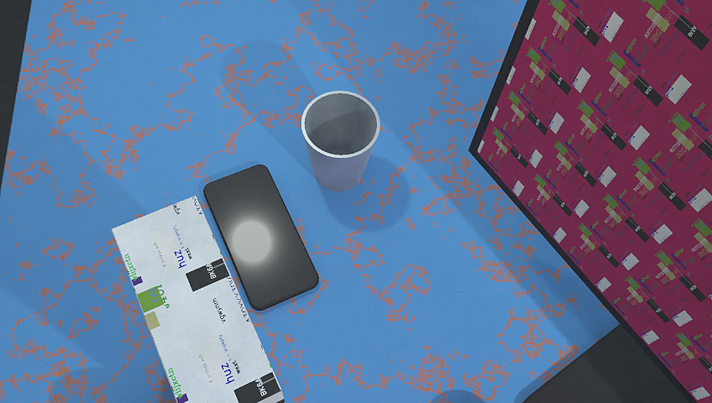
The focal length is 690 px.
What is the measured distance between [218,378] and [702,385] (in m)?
0.341

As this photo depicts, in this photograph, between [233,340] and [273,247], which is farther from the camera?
[273,247]

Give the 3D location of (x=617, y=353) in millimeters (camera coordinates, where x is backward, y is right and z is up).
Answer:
(-655, 249, -144)

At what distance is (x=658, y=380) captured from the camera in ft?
2.119

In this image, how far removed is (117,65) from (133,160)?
12.8 cm

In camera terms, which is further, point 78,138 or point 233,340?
point 78,138

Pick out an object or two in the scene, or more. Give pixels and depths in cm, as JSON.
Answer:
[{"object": "cup", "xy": [339, 135], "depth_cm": 72.4}, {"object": "phone", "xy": [260, 237], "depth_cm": 69.0}]

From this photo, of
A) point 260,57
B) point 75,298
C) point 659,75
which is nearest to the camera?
point 659,75

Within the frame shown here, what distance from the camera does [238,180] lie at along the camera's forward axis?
2.351ft

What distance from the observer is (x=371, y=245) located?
0.701 meters

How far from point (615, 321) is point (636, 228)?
0.247 meters

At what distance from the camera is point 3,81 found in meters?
1.773

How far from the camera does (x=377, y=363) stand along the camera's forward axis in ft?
2.131

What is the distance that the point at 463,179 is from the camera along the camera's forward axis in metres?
0.740

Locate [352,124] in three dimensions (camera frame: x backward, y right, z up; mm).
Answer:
(-704, -4, 78)

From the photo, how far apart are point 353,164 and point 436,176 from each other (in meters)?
0.121

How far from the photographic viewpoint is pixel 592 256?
0.527 metres

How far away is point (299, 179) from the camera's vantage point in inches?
28.73
